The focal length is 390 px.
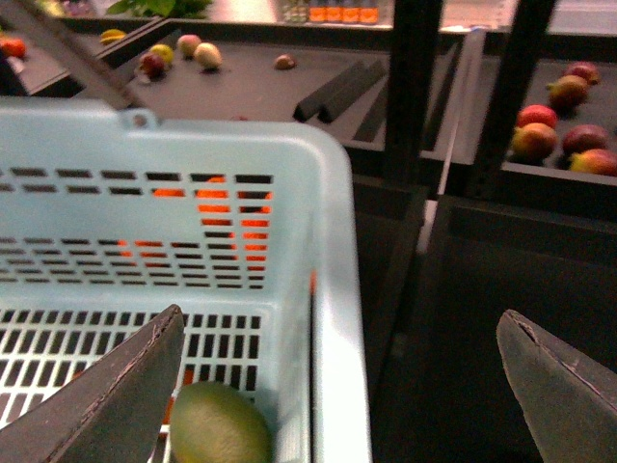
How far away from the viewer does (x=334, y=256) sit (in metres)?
0.188

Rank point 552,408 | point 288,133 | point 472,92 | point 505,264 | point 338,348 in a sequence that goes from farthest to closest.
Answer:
point 472,92, point 505,264, point 288,133, point 338,348, point 552,408

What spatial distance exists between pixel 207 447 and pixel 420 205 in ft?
1.705

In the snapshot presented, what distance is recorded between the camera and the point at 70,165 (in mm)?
242

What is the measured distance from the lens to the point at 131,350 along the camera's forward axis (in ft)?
0.260

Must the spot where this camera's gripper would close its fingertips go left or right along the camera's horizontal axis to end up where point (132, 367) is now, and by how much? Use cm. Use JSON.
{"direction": "left", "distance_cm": 4.3}

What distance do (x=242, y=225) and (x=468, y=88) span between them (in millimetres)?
861

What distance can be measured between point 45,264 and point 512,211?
0.632 m

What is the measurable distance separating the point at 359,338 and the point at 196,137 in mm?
150

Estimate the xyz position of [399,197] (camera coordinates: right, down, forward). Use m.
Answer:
(0.161, -0.069, 0.683)

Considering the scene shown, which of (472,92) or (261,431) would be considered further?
(472,92)

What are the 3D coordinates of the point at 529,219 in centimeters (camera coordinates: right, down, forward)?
(35.1, -2.6, 60.5)

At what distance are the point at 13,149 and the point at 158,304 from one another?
175 mm

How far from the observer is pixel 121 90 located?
20.7 centimetres

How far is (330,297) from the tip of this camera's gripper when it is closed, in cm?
7.2

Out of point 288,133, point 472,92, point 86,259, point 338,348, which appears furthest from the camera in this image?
point 472,92

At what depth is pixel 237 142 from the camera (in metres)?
0.230

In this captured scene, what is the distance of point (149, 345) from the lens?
0.081 m

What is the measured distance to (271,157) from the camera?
23.8cm

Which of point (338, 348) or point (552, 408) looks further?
point (338, 348)

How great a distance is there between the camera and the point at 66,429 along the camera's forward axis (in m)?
0.061

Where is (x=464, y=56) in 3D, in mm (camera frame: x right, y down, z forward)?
(437, -505, 1070)

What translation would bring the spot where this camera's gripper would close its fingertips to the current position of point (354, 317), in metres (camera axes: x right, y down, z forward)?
(0.012, 0.013, 0.067)

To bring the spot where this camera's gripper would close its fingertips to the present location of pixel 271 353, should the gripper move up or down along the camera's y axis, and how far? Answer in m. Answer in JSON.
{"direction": "down", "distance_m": 0.079}

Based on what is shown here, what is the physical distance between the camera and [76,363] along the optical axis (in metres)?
0.328

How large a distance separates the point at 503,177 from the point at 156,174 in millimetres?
617
